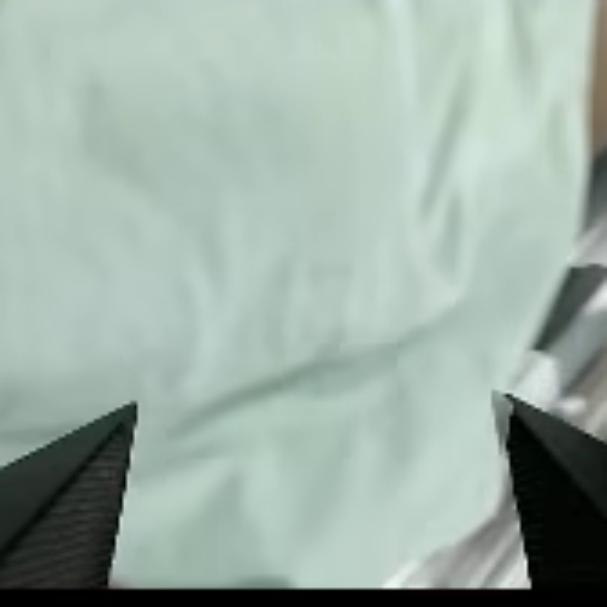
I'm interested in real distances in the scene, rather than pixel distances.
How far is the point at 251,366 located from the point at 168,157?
9.7 centimetres

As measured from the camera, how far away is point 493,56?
16.79 inches

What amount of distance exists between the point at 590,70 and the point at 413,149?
17.6 centimetres

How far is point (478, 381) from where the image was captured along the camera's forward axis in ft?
1.591

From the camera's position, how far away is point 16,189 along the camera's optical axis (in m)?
0.260

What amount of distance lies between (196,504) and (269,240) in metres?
0.109

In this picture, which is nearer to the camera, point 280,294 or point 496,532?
point 280,294

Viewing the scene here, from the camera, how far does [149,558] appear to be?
33.8 cm

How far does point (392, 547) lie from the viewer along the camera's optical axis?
45.2 cm

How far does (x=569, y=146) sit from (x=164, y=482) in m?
0.317

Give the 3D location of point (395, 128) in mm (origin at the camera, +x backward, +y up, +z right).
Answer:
(-382, 77, 41)

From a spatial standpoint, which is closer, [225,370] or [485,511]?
[225,370]

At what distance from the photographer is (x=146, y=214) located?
0.295 m

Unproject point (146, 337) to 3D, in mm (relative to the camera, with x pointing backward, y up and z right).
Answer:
(-309, -12, -56)

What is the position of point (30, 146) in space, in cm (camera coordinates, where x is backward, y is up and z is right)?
(-26.0, 4.7, -8.1)

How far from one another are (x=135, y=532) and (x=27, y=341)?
95 millimetres

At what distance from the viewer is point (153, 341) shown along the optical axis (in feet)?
1.022

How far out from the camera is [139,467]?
322mm

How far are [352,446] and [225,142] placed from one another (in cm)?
17.2

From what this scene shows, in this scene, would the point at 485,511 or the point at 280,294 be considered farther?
the point at 485,511

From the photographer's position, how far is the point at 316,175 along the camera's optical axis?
1.150ft
